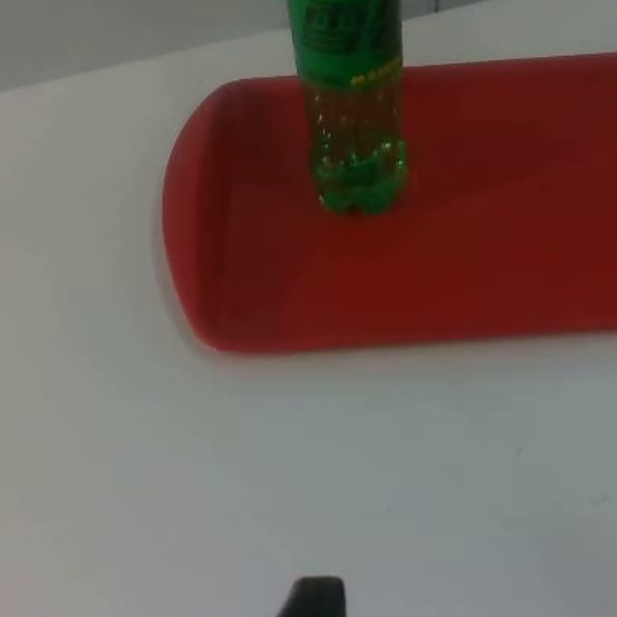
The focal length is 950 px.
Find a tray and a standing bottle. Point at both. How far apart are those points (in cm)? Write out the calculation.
Tray: at (613, 224), depth ≈ 57.2 cm
Standing bottle: at (353, 101), depth ≈ 52.9 cm
Difference in the image plane ≈ 16.7 cm
Depth difference = 57.2 − 52.9 = 4.3 cm
Total distance = √(difference in the image plane² + depth difference²) = √(16.7² + 4.3²) = 17.2 cm
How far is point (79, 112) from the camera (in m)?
0.679
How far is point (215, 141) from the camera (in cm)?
61.7
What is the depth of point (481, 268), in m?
0.554
